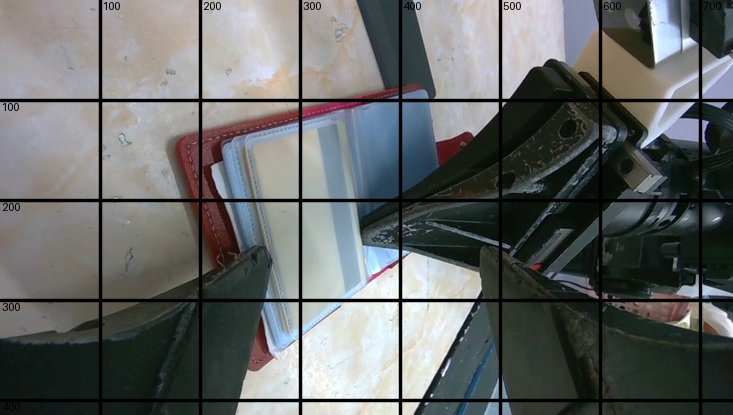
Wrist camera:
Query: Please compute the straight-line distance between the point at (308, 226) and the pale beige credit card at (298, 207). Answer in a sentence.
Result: A straight line from the point at (308, 226) to the pale beige credit card at (298, 207) would be 0.011 meters long.
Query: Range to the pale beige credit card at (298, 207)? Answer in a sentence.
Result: The depth at the pale beige credit card at (298, 207) is 0.167 meters.
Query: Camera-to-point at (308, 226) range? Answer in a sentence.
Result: The point at (308, 226) sits 0.172 meters from the camera.
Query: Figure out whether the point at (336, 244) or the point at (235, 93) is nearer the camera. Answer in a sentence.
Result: Comparing the point at (235, 93) with the point at (336, 244), the nearer to the camera is the point at (235, 93).
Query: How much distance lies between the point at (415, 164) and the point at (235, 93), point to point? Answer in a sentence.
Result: A string stretched from the point at (415, 164) to the point at (235, 93) would measure 0.119 meters.
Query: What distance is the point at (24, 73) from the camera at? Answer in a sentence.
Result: The distance from the camera to the point at (24, 73) is 0.099 meters.
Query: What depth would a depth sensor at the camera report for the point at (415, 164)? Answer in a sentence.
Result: The z-distance from the camera to the point at (415, 164) is 0.233 meters.
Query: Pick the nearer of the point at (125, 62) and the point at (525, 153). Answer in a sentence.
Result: The point at (125, 62) and the point at (525, 153) differ in depth, and the closer of them is the point at (125, 62).
